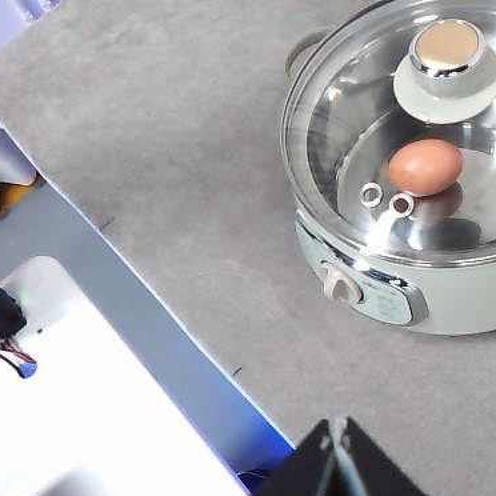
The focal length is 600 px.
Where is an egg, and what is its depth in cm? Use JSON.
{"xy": [426, 167], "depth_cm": 42.9}
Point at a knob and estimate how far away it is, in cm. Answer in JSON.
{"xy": [340, 287], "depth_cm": 44.2}
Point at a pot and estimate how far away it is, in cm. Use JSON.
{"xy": [484, 252], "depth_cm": 37.2}
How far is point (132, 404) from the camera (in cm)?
52.4
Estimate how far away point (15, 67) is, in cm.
73.2
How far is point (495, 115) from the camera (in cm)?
50.5
